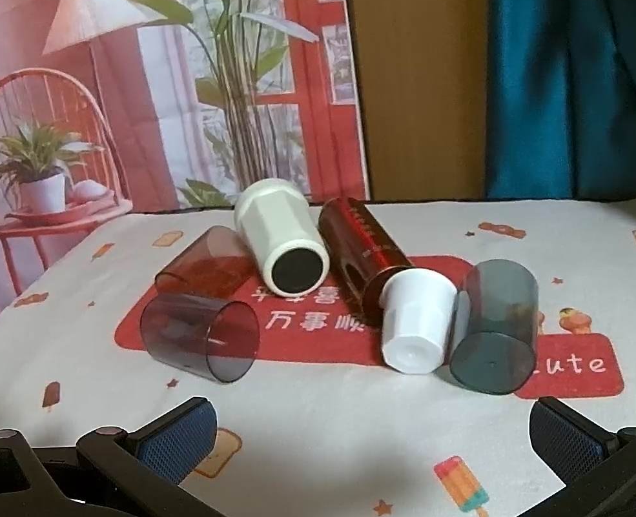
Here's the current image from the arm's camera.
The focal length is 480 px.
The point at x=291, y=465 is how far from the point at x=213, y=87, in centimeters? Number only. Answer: 71.4
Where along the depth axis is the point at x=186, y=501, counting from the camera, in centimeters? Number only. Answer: 6.6
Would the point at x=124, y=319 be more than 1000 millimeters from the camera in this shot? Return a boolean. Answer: False
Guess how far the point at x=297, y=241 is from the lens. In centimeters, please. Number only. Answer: 46.5
